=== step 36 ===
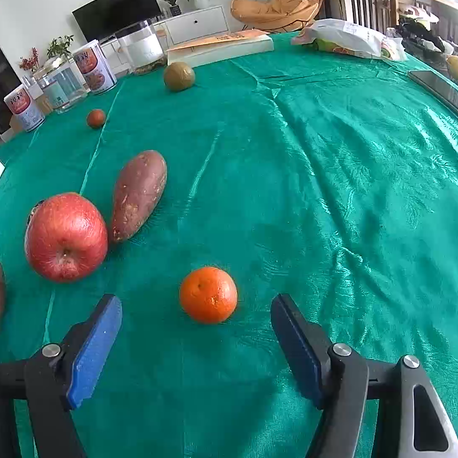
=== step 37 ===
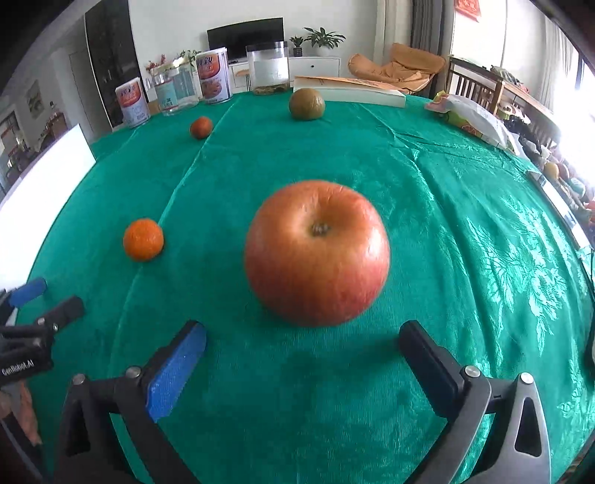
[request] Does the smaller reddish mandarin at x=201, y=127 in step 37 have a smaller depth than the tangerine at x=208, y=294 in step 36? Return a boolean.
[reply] false
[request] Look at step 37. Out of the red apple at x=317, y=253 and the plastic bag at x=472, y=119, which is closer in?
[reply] the red apple
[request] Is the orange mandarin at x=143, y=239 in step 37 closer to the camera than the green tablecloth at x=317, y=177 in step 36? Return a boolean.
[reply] true
